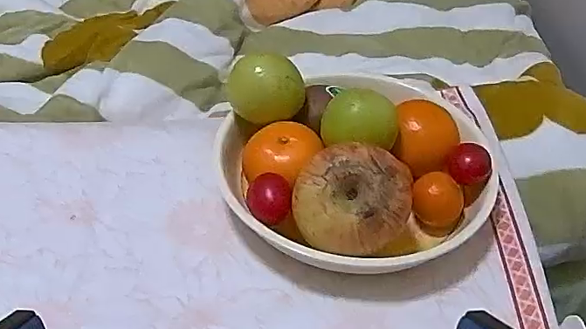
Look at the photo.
> Does the cream bowl at pixel [469, 224] appear somewhere other than left of the photo's centre?
Yes.
> To slide the pale floral cloth at pixel [98, 264] toward the centre of the photo, which side of it should you push on, left or right?
Left.
